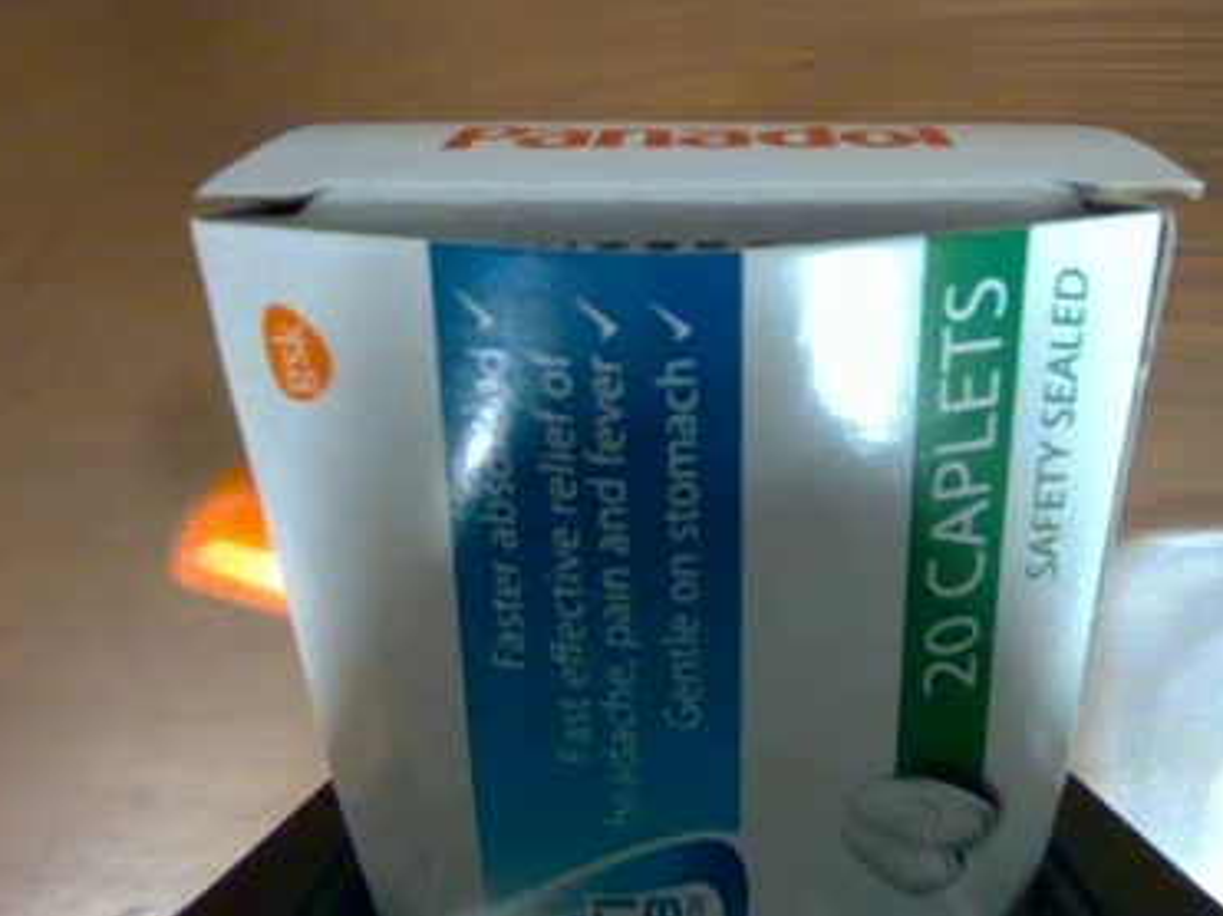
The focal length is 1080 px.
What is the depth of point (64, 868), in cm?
25.9
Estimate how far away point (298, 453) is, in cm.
5.8
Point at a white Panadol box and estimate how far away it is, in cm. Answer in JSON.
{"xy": [684, 377], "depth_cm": 5.4}
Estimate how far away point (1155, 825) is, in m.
0.239
